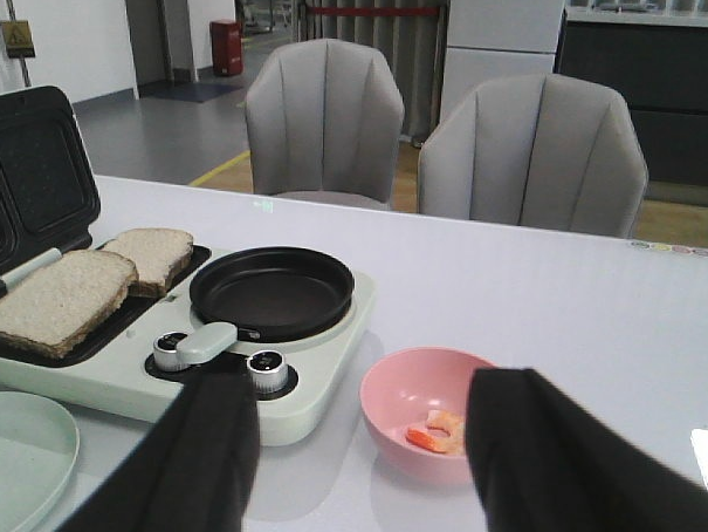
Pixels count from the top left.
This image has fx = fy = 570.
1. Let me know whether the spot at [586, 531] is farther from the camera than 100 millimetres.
nope
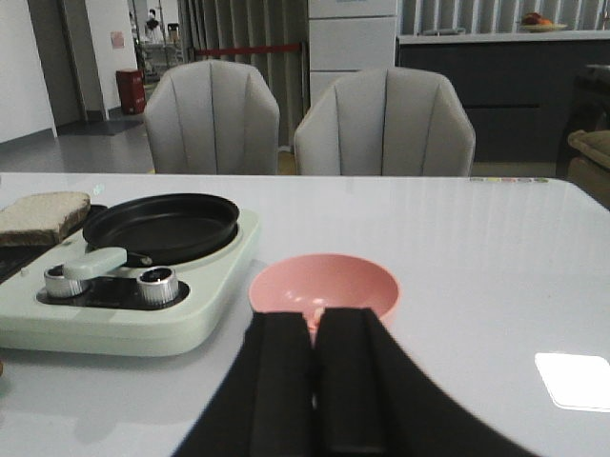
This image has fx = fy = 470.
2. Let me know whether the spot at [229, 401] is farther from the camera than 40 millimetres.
yep
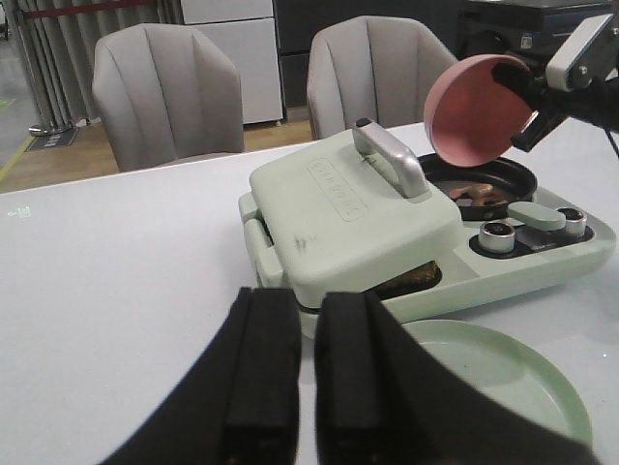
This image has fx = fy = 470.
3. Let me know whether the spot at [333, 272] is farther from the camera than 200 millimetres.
yep
